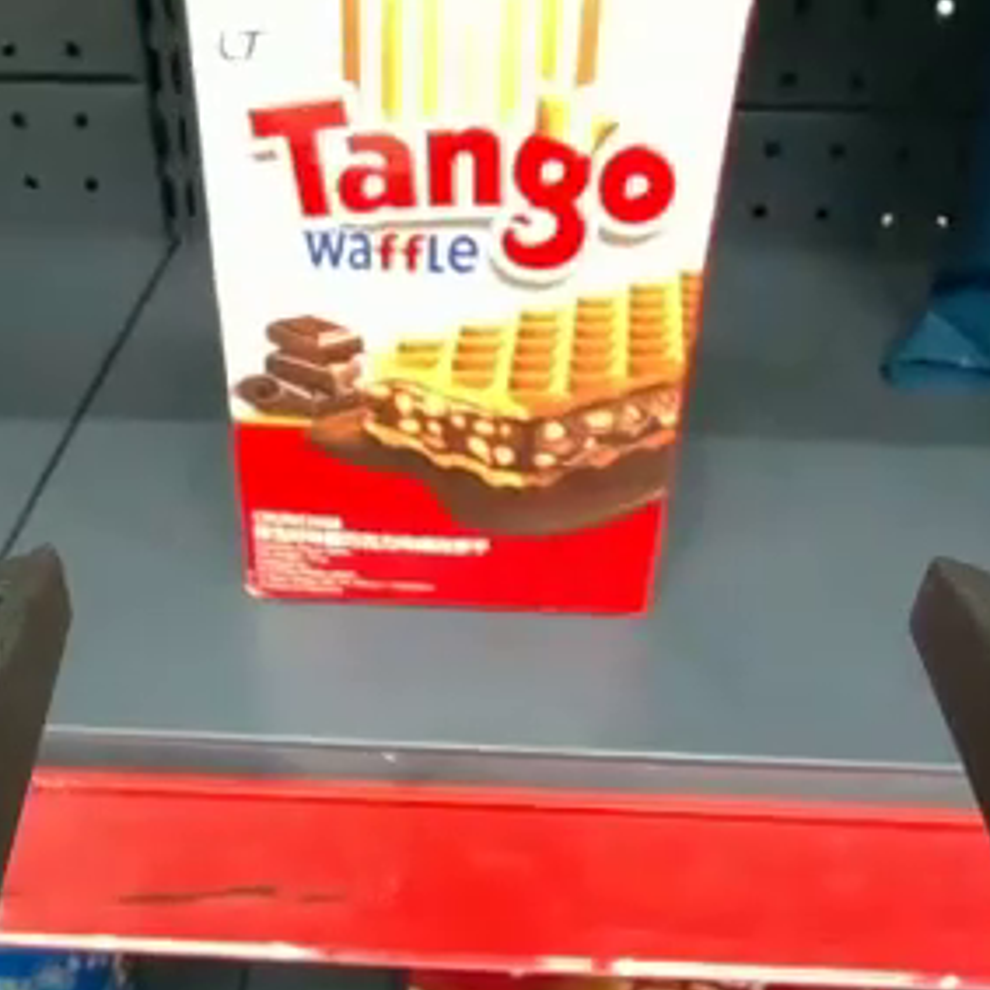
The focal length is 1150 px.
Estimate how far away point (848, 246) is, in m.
0.449
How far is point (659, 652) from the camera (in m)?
0.263
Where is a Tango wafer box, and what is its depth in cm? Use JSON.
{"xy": [460, 141], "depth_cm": 20.4}
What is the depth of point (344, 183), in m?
0.211
